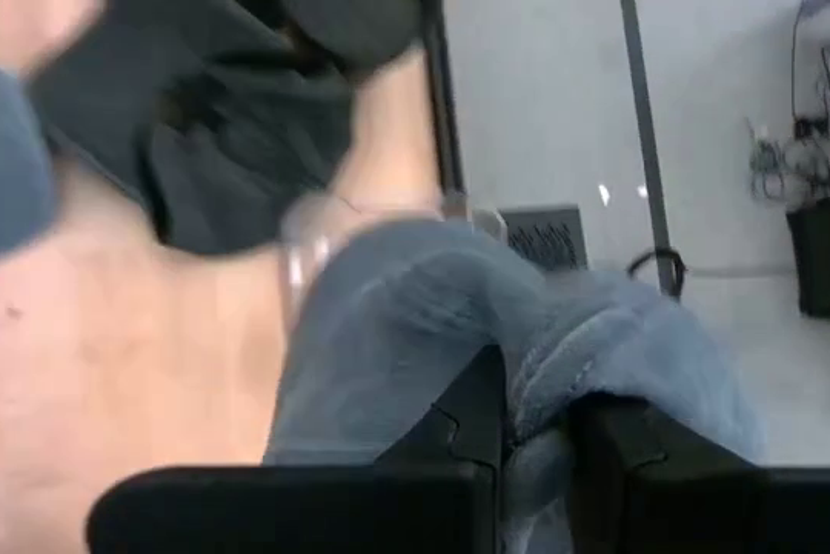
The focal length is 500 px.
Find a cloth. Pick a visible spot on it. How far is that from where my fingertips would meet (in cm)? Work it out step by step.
Where the fingertips would meet: at (522, 366), depth ~ 10.9 cm
Cloth: at (19, 200), depth ~ 35.0 cm
Forward = object depth - fingertip depth = 35.0 - 10.9 = 24.1 cm
Right of the fingertips ~ -33.6 cm
Down from the fingertips ~ -7.7 cm
Distance = sqrt(forward**2 + right**2 + down**2) = sqrt(24.1**2 + (-33.6)**2 + (-7.7)**2) = 42.1 cm
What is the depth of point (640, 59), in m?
1.81
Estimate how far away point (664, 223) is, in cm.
177.7
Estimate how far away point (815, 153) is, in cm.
221.5
